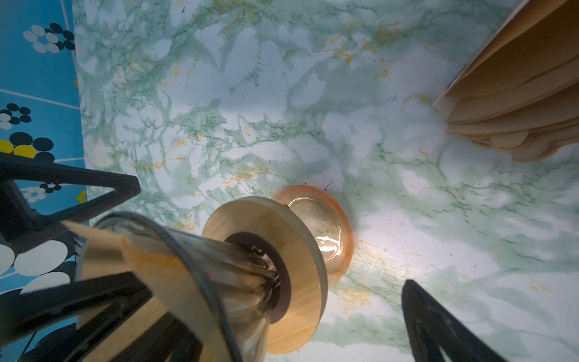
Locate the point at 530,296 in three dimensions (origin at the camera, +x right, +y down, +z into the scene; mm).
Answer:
(170, 86, 153)

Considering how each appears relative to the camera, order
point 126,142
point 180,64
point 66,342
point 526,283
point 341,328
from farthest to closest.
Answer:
point 126,142
point 180,64
point 341,328
point 526,283
point 66,342

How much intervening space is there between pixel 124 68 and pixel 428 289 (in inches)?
20.25

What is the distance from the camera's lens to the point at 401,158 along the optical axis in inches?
7.04

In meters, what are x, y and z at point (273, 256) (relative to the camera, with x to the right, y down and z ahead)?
(-0.020, 0.047, 0.125)

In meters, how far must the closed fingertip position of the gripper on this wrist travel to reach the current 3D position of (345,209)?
0.120

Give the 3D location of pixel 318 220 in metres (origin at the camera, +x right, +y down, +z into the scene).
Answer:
(0.014, 0.045, 0.219)

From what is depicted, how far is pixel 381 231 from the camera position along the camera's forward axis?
0.193 meters

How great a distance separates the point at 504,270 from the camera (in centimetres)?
15.8

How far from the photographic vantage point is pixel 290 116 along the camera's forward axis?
0.219 m

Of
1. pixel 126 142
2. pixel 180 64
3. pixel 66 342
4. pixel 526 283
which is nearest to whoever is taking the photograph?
pixel 66 342

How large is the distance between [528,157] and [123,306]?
0.726 ft

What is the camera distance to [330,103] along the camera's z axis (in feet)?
0.652

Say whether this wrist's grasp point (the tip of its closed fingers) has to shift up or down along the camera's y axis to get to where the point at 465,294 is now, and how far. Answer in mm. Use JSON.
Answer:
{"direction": "down", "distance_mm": 44}

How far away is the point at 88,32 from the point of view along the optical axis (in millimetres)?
368

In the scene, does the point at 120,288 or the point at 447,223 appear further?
the point at 447,223

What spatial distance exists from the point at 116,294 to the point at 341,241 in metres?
0.167

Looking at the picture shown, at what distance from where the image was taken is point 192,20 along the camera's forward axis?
0.855ft

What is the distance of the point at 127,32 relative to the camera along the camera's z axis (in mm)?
320

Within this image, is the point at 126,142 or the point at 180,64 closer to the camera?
the point at 180,64

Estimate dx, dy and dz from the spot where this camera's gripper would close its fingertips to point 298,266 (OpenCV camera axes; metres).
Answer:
(-0.004, 0.000, 0.025)

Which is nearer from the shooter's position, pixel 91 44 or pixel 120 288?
pixel 120 288

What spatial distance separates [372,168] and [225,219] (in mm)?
132

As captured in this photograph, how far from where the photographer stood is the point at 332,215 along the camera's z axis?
0.208 metres

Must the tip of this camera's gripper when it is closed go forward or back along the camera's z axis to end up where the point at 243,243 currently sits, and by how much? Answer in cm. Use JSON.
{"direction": "forward", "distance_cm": 4.2}

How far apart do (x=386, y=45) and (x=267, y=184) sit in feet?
0.576

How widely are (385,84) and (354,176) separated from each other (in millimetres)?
81
